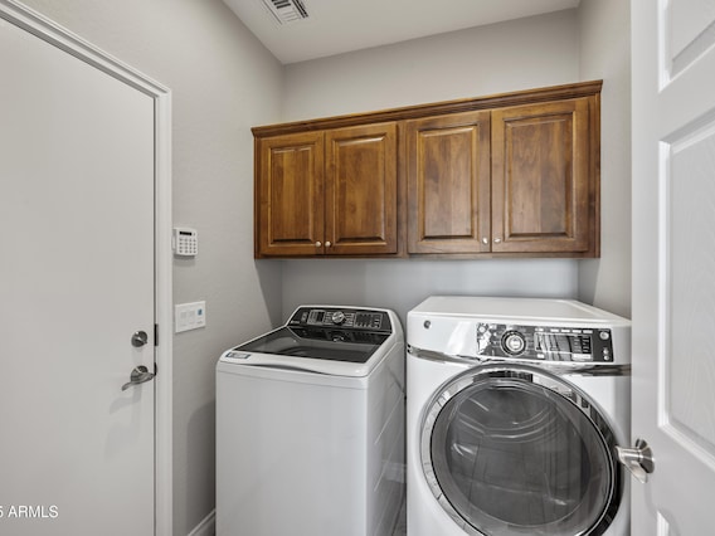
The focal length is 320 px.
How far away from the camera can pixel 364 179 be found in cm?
180

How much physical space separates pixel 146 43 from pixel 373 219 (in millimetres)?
1249

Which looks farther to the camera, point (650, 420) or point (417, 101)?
point (417, 101)

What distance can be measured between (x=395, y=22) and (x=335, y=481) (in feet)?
7.97

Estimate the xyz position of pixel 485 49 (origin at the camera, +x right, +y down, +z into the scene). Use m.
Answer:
(0.79, -1.34, 1.91)

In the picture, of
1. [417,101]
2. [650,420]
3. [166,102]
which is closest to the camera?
[650,420]

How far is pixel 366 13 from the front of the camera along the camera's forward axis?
6.03 ft

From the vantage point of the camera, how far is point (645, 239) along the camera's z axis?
70 centimetres

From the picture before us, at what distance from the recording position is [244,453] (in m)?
1.42

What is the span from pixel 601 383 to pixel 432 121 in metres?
1.40

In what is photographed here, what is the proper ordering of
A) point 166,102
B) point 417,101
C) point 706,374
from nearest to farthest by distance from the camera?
point 706,374 → point 166,102 → point 417,101

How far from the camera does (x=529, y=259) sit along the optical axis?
187 centimetres

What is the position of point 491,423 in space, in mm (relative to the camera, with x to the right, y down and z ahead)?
(495, 569, 1147)

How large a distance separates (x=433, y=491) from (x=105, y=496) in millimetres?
1229

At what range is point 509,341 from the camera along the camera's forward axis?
108 centimetres

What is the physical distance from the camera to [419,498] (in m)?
1.19

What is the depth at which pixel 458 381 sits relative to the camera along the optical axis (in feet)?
3.77

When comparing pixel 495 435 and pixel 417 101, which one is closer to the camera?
pixel 495 435

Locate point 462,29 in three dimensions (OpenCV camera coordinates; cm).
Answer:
(66, -148, 195)

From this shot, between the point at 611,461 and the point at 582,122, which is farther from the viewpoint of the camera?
the point at 582,122

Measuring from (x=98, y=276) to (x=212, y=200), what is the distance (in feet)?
2.12

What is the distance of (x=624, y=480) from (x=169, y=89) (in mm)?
2265

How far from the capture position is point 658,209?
25.7 inches
